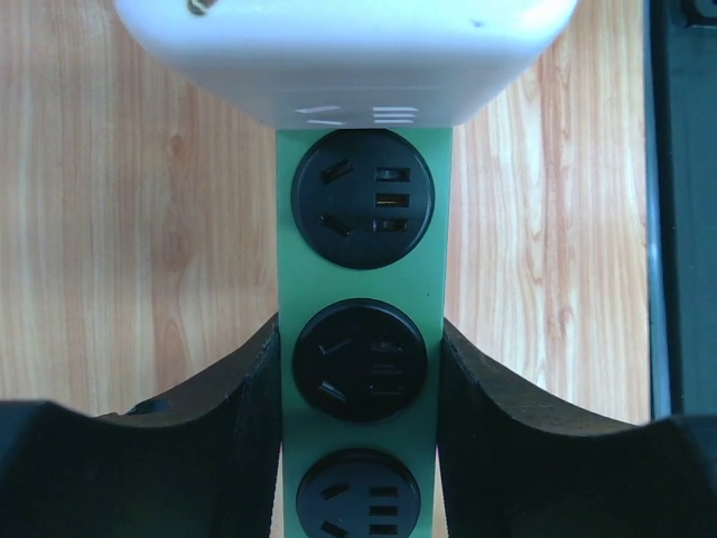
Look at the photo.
the depth at the surface at (477, 299)? I need it in cm. Tell me briefly.
23.4 centimetres.

From the camera, how far is the surface at (642, 174)? I need it in cm. Tell me briefly.
Its depth is about 25.7 centimetres.

What's the distance to the surface at (449, 297) from the camera position? I need it in cm. Tell me briefly.
Depth: 23.1 centimetres.

What is the direct line distance between the surface at (590, 222) and the surface at (642, 174)? I need it in cm. Tell me briefly.
About 4.7 centimetres.

What's the camera depth reading for the surface at (501, 154)? I need it in cm. Tell me briefly.
23.7 centimetres.

